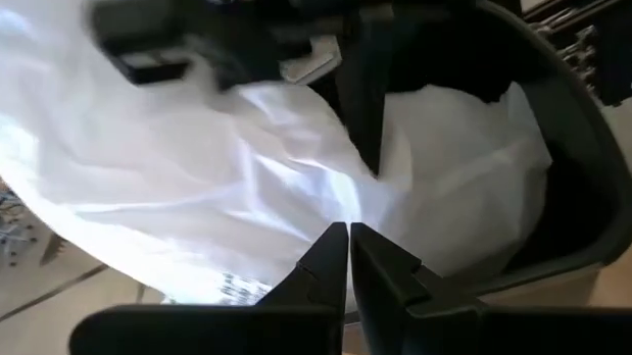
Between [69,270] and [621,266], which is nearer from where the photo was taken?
[621,266]

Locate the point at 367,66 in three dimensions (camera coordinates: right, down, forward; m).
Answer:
(0.023, -0.051, 0.152)

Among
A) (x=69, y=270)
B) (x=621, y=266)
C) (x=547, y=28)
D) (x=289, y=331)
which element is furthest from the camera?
(x=69, y=270)

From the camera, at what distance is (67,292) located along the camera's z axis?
8.927 ft

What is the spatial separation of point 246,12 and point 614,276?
0.405 metres

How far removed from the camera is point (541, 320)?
0.111ft

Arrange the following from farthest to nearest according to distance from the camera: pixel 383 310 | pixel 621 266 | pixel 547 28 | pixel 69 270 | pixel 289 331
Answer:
pixel 69 270, pixel 547 28, pixel 621 266, pixel 383 310, pixel 289 331

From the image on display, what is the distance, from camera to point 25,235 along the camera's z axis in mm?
4017

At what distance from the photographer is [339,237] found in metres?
0.092

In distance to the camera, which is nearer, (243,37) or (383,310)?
(383,310)

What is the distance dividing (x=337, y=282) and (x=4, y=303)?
475.3 cm

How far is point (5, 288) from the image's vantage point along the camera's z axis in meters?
3.546

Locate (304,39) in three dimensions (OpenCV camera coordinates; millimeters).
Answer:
(-5, -63, 152)

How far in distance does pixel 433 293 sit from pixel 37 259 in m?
4.617

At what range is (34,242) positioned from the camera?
3815mm

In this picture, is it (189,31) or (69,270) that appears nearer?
(189,31)

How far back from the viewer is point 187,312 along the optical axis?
1.32 inches

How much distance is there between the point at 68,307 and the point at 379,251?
10.965 feet

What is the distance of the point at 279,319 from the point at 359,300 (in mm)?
54

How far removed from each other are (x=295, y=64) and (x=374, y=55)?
0.119 ft

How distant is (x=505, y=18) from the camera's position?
18.6 cm

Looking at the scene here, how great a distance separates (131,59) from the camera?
0.448 ft

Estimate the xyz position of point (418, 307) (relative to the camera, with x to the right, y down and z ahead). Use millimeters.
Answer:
(17, 22, 56)
